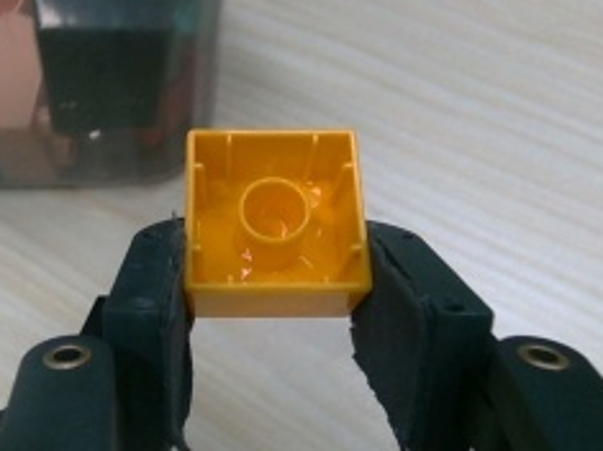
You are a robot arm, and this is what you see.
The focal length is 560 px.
Question: The spot at 170,157: how much farther than the orange brick at 273,221?
Answer: Around 7.9 cm, I think.

Question: The spot at 245,106: how much farther than the spot at 470,352?
Answer: Around 14.1 cm, I think.

Question: The spot at 350,73: how much farther than the spot at 50,406?
Answer: Around 17.4 cm, I think.

